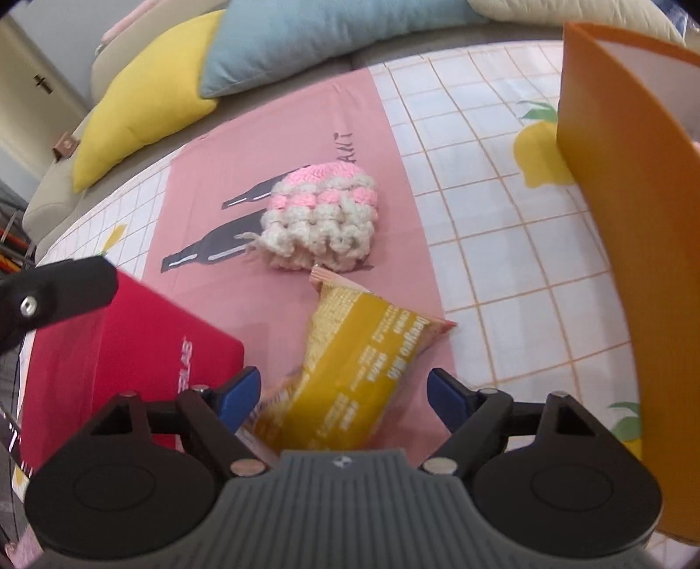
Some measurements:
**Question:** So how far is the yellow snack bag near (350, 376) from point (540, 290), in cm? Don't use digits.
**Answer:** thirteen centimetres

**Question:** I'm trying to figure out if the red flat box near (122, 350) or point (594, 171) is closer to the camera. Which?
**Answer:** the red flat box near (122, 350)

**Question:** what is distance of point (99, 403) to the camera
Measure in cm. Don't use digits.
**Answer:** eleven centimetres

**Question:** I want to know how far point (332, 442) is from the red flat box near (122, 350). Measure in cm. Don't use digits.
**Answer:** eleven centimetres

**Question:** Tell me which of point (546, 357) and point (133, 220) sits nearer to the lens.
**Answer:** point (546, 357)

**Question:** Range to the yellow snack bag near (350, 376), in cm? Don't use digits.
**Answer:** fifteen centimetres

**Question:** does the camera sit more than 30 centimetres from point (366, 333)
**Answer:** no

